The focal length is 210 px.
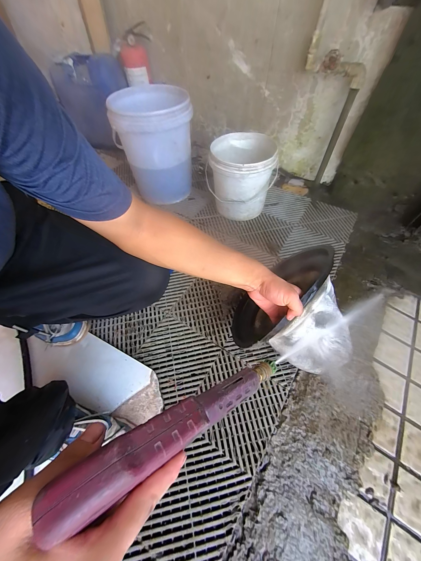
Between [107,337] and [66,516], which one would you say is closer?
[66,516]

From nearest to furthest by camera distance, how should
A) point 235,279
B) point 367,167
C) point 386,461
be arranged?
point 235,279, point 386,461, point 367,167

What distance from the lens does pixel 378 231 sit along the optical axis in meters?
0.901

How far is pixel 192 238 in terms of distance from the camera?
0.366 m

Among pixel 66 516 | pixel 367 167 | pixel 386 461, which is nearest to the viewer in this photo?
pixel 66 516

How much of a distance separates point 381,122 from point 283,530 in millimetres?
1240

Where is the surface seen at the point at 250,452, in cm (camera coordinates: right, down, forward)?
(9.0, 38.7, 49.0)

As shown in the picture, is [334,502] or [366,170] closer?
[334,502]

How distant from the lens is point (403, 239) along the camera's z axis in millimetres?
900

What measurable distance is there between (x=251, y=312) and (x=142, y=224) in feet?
1.447

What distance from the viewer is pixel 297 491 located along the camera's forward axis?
47.5 cm

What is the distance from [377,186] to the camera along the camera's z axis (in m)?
0.905

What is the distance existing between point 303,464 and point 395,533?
0.227 metres

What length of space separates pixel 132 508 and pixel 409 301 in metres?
0.993

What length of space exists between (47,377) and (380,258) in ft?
3.927

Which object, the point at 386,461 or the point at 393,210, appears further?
the point at 393,210

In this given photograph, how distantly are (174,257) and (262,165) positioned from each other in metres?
0.529

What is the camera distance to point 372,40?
0.677m

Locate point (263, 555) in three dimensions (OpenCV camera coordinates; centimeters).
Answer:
(10.3, 53.5, 42.4)

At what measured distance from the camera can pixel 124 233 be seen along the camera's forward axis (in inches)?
12.70

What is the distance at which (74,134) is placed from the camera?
23.0 centimetres

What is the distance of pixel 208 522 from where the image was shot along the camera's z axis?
0.432 metres

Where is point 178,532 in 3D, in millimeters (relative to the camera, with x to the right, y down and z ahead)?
(-62, 494, 427)
